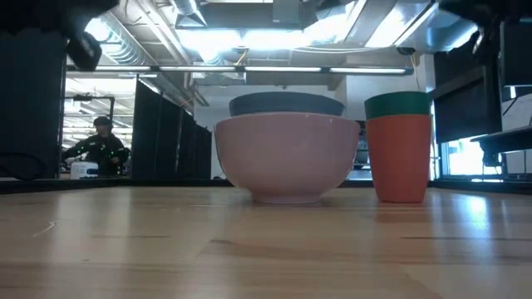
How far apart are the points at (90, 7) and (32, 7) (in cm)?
6.3
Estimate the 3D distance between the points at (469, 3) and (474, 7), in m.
0.03
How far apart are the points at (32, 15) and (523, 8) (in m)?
0.67
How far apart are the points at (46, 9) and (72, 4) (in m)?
0.04
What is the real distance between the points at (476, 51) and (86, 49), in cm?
64.3
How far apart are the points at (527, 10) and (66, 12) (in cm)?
64.4
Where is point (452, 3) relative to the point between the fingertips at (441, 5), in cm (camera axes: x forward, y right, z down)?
-1.4, 0.8, 0.5
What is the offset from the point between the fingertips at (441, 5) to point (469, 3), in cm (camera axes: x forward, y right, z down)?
-2.4, 2.5, 1.0
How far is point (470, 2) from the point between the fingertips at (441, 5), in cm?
3.8
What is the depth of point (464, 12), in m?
0.41
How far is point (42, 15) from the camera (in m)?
0.36
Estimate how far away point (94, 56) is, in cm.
43.2
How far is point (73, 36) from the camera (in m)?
0.37
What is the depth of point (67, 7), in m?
0.34
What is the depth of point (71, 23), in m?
0.36
